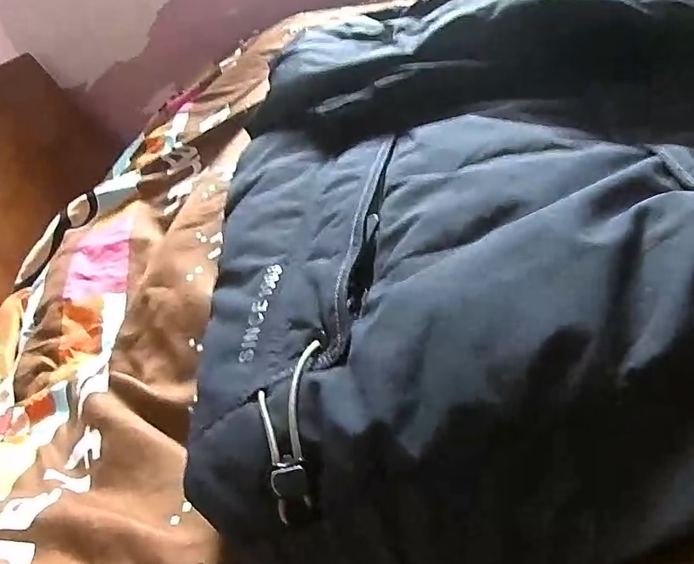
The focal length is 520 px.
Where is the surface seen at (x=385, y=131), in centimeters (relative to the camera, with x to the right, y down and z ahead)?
(2.0, -9.3, 31.3)

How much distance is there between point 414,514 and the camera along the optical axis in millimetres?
125

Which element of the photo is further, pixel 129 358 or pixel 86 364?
pixel 86 364

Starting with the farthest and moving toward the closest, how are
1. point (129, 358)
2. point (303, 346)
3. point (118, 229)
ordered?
point (118, 229), point (129, 358), point (303, 346)

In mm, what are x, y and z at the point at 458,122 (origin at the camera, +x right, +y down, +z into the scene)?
(58, -93, 283)

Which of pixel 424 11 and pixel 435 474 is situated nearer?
pixel 435 474

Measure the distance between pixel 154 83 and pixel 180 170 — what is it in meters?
0.914

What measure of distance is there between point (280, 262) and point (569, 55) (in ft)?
0.733

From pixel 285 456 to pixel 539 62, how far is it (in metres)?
0.281

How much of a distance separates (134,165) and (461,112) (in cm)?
78.9

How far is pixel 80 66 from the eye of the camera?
1332 mm

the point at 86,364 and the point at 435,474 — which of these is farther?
the point at 86,364

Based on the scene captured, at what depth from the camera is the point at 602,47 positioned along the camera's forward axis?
28.8 cm

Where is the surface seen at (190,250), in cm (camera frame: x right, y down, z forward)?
(-11.5, -2.8, 37.6)

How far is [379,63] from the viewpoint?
33.5cm

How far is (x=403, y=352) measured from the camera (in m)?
0.148

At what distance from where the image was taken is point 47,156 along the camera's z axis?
3.759 feet

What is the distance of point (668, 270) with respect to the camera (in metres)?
0.129

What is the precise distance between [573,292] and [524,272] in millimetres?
18

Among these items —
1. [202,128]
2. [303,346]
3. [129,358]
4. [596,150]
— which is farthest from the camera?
[202,128]

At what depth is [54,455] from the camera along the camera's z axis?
0.348 meters

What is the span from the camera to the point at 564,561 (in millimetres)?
112

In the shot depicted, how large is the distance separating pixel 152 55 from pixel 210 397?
147.0 cm
